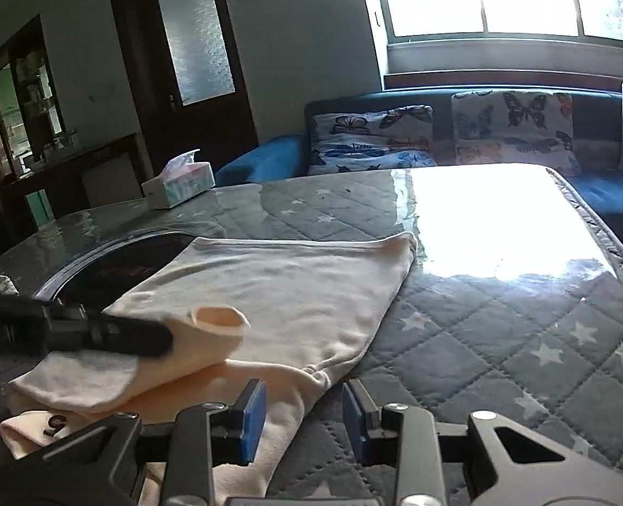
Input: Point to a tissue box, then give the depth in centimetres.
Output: (179, 177), 74.3 cm
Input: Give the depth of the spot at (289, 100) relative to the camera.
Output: 221.8 cm.
